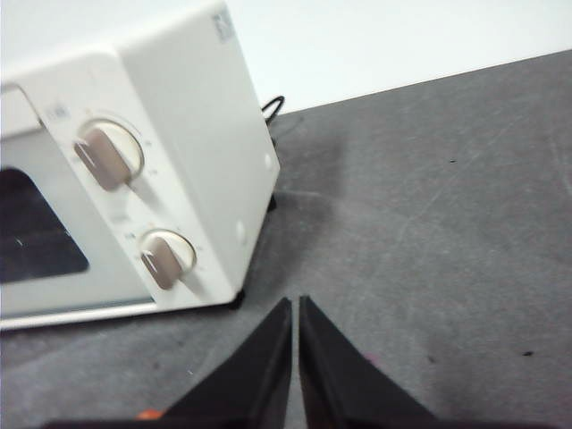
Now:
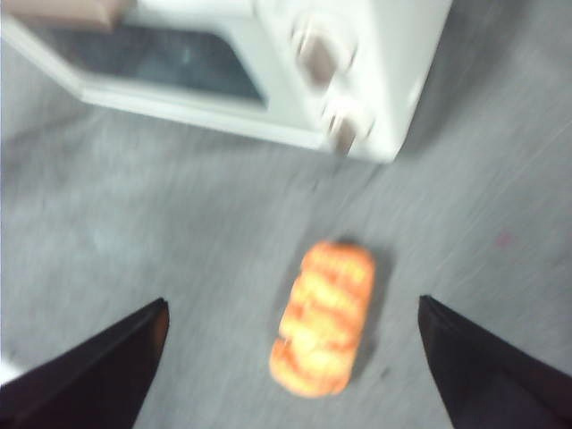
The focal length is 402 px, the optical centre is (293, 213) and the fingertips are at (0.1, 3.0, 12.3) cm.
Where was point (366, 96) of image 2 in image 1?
[171, 208]
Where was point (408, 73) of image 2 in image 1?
[229, 208]
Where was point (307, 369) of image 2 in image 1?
out of view
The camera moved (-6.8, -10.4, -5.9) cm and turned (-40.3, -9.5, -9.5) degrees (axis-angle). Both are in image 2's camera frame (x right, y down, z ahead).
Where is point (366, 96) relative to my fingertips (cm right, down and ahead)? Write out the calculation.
Match in image 1: (171, 208)
Lens distortion: small
Without the rotation = (171, 208) rotated by (40.3, 9.5, 9.5) degrees = (247, -152)
Parallax in y = -152 − 96 = -248 px
Pixels from centre = -152 − 213 = -365 px
Depth = (focal length × move down − pixels from centre × move ahead) / parallax = (402 × (-10.4) − (-365) × (-5.9)) / (-248) = (-4180.8 − 2153.5) / (-248) = -6334.3 / (-248) = 25.5 cm
Right of the camera = (x − centre x) × depth / focal length = (366 − 293) × 25.5 / 402 = 4.6 cm
Down from the camera = (y − centre y) × depth / focal length = (96 − 213) × 25.5 / 402 = -7.4 cm
From the fingertips = (right, down, depth) − fingertips = (4.6, -7.4, 25.5) − (0.1, 3.0, 12.3) = (4.5, -10.4, 13.2) cm
Would closing now pinch that exact spot? no
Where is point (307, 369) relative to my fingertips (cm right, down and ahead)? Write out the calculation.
Match in image 1: out of view, so can't triangulate
Depth ≈ 27.5 cm
Right of the camera = (x − centre x) × depth / focal length = (307 − 293) × 27.5 / 402 = 1.0 cm
Down from the camera = (y − centre y) × depth / focal length = (369 − 213) × 27.5 / 402 = 10.7 cm
From the fingertips = (right, down, depth) − fingertips = (1.0, 10.7, 27.5) − (0.1, 3.0, 12.3) = (0.9, 7.7, 15.2) cm
Would closing now pinch that exact spot? no
